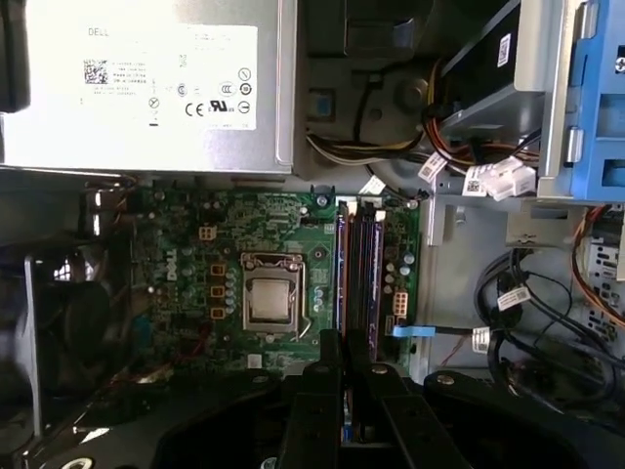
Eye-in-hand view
Of the pair the point at 239,82 and the point at 376,209, the one farther out is the point at 376,209.
Looking at the point at 154,437 and the point at 199,196, the camera sits closer to the point at 154,437.
The straight-line distance between the point at 593,409 and the point at 154,437 is thirty-one centimetres.
The estimated depth of the point at 588,305 from the camera is thirty-two centimetres.
In this image, the depth of the point at 593,409 is roughly twenty-seven centimetres.
Relative to the camera, the point at 447,272 sits at a depth of thirty-three centimetres.
The vector from the point at 199,196 to the point at 376,209 has a length of fourteen centimetres.
